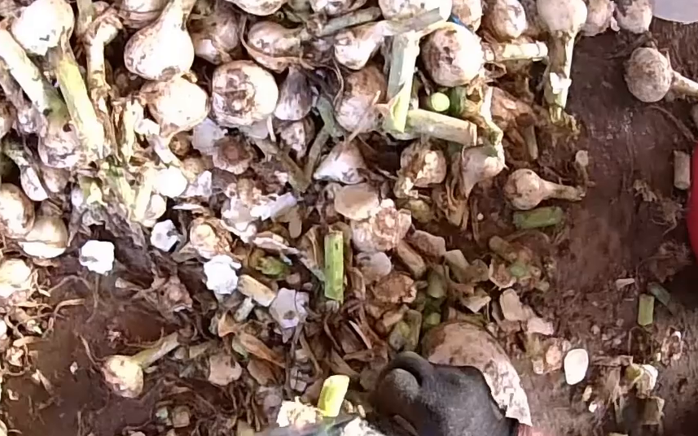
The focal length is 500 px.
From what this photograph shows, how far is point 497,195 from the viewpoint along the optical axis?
471mm

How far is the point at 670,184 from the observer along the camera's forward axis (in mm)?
477

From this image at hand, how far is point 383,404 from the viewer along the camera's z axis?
12.34 inches

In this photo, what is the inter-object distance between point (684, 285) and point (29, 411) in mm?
785

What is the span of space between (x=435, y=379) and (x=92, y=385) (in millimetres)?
390

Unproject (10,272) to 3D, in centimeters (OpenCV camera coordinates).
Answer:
(-34.6, 4.9, 42.8)

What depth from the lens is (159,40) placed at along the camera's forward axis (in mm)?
329

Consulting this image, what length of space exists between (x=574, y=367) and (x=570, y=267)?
103mm

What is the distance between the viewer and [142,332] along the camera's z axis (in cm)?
47.9

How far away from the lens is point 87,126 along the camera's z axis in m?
0.303

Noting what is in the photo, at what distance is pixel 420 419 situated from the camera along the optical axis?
0.287 m

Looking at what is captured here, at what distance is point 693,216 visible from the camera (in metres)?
0.460

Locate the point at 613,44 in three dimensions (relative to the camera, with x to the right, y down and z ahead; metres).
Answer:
(0.300, -0.200, 0.484)

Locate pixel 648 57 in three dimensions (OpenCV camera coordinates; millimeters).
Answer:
(309, -170, 428)

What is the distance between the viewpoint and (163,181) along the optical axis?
0.411m
